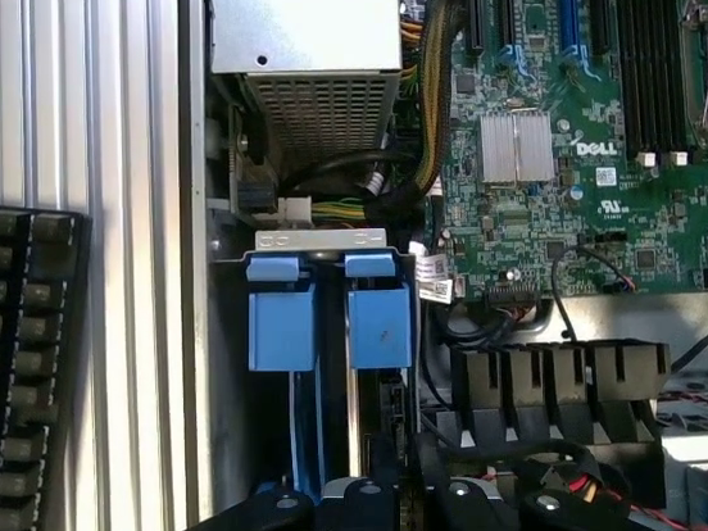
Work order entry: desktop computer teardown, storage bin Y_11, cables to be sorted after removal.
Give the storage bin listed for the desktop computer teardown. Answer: Bin Y_11
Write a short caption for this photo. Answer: Inside an open desktop computer
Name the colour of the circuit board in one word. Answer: Green
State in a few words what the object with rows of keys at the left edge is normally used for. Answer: Typing on a computer
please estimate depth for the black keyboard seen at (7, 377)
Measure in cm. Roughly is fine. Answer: 29 cm
